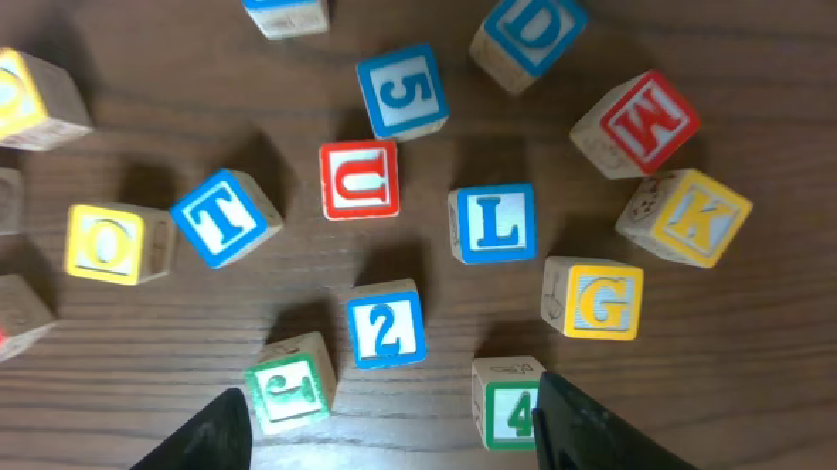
- Which direction, left or right, is a sideways-moving arm going if it passes over the block located at (x=404, y=94) before the cube located at (x=17, y=92)?
- left
- To move the view from the block located at (x=404, y=94) over to the cube located at (x=17, y=92), should the camera pan left or right?
- left
